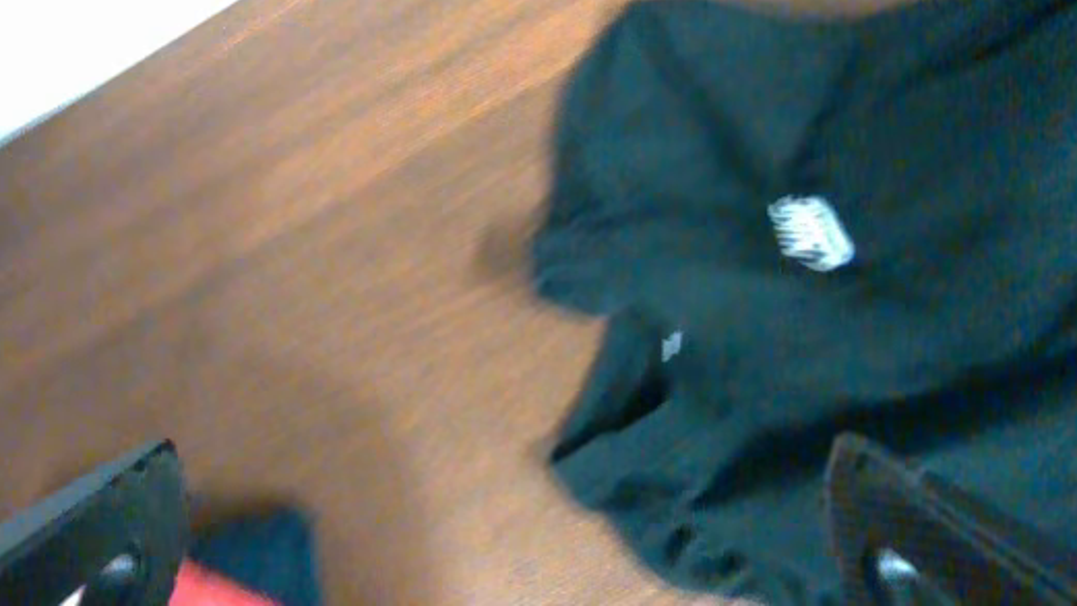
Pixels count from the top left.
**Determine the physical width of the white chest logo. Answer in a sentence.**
From the image, the width of the white chest logo is estimated at 3.0 centimeters.

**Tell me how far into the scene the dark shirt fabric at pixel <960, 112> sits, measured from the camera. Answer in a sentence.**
The dark shirt fabric at pixel <960, 112> sits 31.1 centimeters from the camera.

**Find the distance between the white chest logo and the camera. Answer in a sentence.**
From the lens, the white chest logo is about 31.4 centimeters away.

